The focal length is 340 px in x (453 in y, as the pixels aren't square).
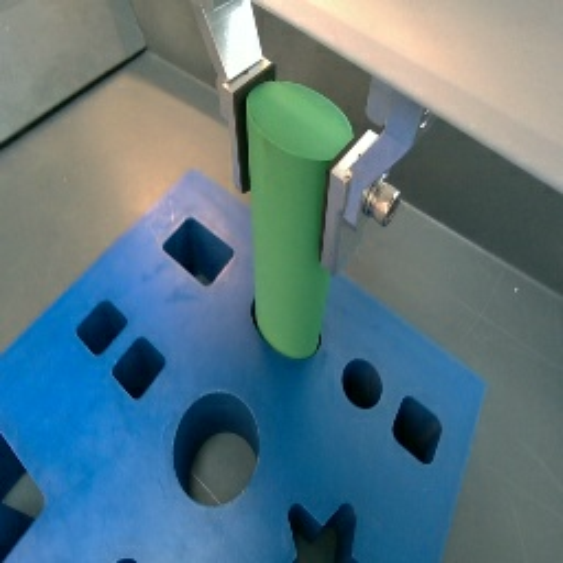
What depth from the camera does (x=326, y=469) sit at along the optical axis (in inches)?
6.67

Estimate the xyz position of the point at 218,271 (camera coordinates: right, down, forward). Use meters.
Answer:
(-0.042, -0.005, 0.259)

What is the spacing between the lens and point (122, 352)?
0.632 feet

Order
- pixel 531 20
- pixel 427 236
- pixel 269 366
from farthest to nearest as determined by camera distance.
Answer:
pixel 427 236 → pixel 269 366 → pixel 531 20

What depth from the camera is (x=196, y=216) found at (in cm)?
24.3

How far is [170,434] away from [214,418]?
0.037 m

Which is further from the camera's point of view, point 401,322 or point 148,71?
point 148,71

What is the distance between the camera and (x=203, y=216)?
243 millimetres

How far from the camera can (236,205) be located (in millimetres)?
250

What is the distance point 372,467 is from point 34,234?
30.3 cm

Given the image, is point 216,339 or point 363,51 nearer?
point 363,51

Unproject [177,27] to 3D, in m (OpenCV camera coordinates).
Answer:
(-0.115, -0.223, 0.399)

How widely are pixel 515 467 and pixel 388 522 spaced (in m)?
0.123

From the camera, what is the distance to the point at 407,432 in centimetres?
20.5

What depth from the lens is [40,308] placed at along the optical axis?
0.261m

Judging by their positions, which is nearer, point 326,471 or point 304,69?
point 326,471

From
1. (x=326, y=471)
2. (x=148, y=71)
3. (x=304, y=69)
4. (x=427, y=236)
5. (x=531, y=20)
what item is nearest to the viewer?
(x=531, y=20)

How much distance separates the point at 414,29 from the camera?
0.071 metres

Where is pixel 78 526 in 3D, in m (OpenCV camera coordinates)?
(-0.089, 0.083, 0.153)

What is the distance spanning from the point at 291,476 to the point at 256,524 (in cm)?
2.3

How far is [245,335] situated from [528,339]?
22.9cm

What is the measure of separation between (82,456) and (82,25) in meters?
0.390

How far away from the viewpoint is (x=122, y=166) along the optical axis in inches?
13.39
